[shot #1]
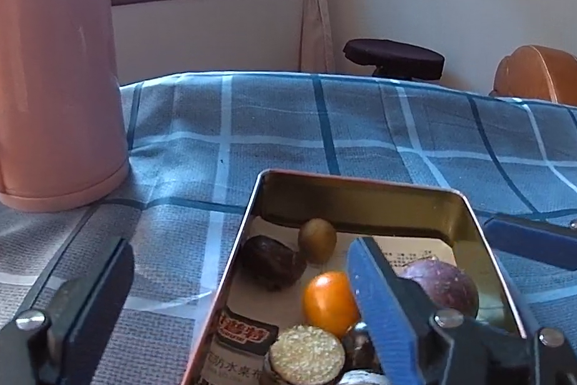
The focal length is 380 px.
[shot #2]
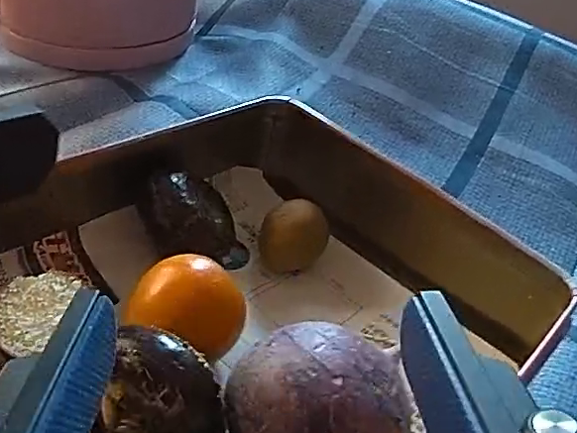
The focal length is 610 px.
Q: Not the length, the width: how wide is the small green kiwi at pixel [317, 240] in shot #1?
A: 26 millimeters
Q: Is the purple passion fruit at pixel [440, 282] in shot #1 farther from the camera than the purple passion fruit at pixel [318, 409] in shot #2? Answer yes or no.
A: yes
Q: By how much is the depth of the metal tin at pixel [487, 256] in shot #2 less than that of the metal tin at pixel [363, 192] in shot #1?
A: 47 millimeters
